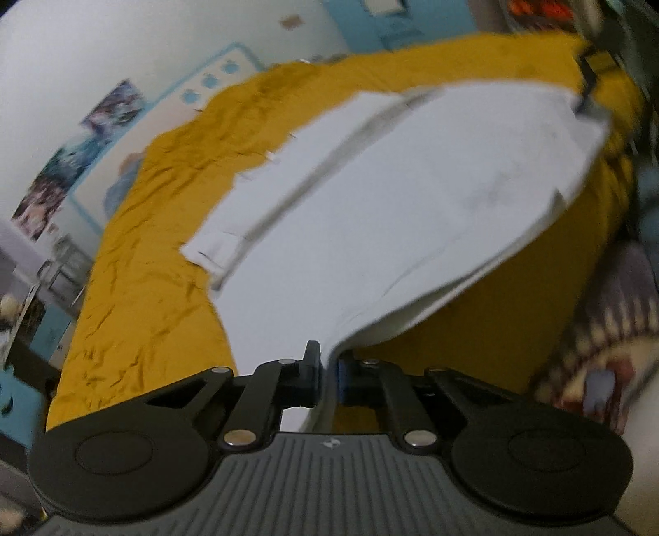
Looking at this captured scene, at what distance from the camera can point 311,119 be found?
660mm

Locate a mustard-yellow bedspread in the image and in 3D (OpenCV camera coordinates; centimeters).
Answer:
(144, 263), at (-44.3, -3.1, 63.6)

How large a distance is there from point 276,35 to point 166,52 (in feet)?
2.668

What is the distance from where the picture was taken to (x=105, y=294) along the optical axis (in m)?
0.700

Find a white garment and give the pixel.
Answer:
(371, 214)

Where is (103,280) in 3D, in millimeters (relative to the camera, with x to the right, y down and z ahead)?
(-717, 10, 779)

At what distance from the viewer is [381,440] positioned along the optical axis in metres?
0.062

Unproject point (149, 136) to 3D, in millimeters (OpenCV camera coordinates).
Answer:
(-1176, -902, 1590)

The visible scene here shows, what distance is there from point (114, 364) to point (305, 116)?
27.26 inches

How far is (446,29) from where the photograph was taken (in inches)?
53.30

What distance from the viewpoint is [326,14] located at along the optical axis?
1.811 m

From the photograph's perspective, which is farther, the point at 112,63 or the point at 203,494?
the point at 112,63

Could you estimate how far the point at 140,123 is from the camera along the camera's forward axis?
1520 mm

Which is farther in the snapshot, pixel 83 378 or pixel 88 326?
pixel 88 326

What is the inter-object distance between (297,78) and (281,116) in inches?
30.15

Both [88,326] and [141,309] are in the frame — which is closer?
[141,309]

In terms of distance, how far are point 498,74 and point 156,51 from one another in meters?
2.103

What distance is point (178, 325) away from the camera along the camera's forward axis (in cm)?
36.4

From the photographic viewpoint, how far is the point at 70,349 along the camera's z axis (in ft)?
1.898
